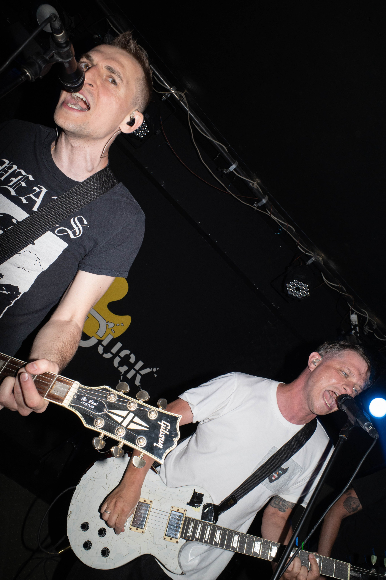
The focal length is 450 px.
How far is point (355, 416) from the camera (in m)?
1.157
